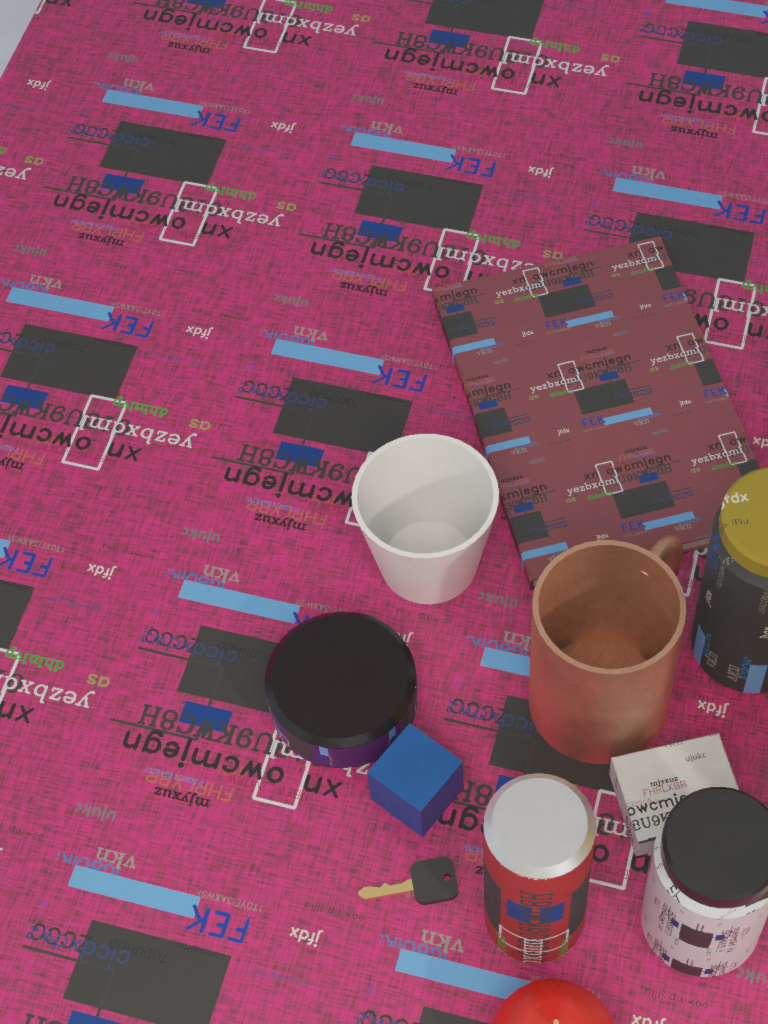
Question: How long would a straight line from the cube at (416, 780) to the box at (665, 783) be?
Answer: approx 5.3 inches

Question: How long would a straight line from the spot at pixel (695, 229) to the spot at pixel (695, 82) be?
Answer: approx 5.3 inches

Question: How long would a straight line from the can at (341, 689) to the book at (594, 401) be?
Answer: approx 10.1 inches

